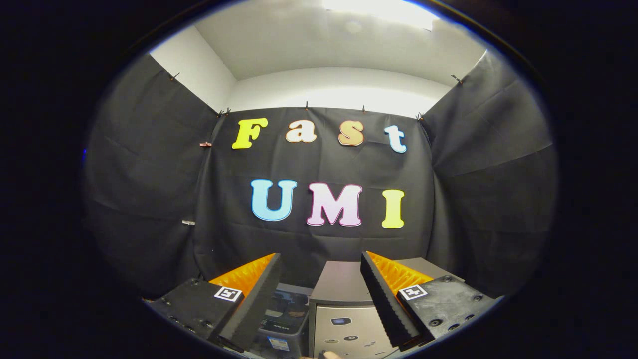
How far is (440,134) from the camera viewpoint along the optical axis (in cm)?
87.8

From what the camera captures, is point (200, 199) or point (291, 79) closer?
point (200, 199)

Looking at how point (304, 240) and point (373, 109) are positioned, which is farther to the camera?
point (373, 109)

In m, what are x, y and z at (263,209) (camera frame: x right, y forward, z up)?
(-0.384, 0.990, -0.170)

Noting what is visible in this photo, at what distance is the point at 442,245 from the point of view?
794 mm

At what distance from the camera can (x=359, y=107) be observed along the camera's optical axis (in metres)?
1.246

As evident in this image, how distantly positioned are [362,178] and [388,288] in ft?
3.347

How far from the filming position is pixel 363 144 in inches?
44.52

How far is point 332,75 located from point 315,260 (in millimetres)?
1989

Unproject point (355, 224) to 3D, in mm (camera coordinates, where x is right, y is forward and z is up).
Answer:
(202, 984, -270)

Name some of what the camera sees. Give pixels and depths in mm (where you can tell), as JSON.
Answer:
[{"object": "washing machine", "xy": [344, 324]}, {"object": "dark container", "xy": [289, 319]}, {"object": "bright ceiling light", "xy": [379, 10]}, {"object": "closed lid", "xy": [341, 281], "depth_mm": 343}, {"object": "white ceiling", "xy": [324, 45]}, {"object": "small square black-and-white marker tag", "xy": [228, 293], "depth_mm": 60}]

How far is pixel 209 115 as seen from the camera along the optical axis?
103.5 centimetres

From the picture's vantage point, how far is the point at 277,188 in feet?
3.385

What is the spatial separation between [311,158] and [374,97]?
94.9 centimetres

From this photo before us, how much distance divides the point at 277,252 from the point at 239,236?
0.283 m

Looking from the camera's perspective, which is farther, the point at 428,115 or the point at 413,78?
the point at 413,78

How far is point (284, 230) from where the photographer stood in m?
0.962

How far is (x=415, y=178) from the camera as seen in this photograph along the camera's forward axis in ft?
3.403
